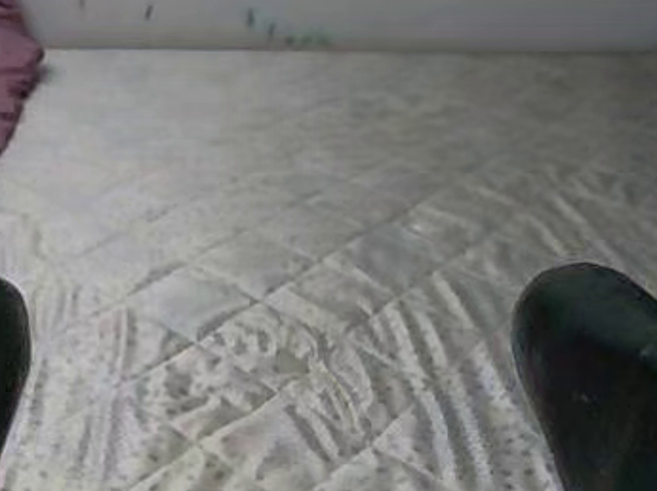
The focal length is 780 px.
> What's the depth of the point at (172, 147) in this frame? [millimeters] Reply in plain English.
The point at (172, 147) is at a depth of 1011 millimetres.
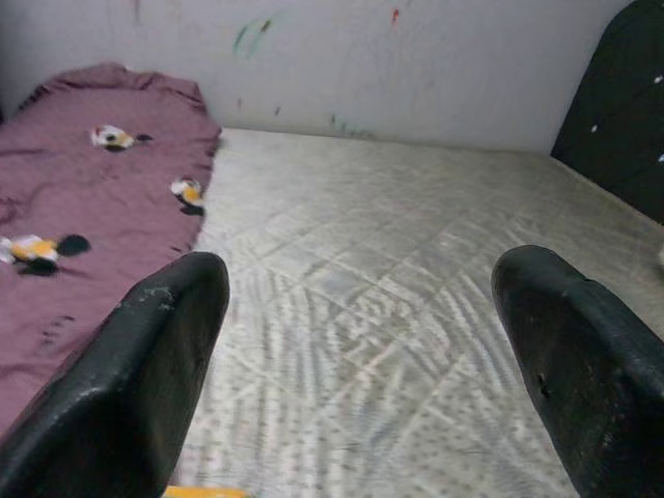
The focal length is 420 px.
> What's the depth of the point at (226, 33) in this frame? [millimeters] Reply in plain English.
The point at (226, 33) is at a depth of 1162 millimetres.
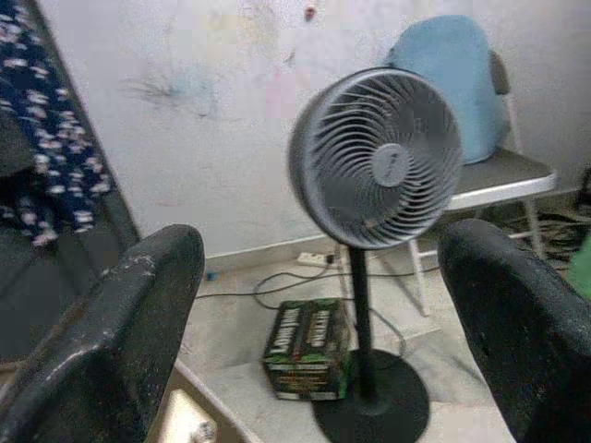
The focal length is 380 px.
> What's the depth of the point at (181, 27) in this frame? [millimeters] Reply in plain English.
The point at (181, 27) is at a depth of 1081 millimetres.
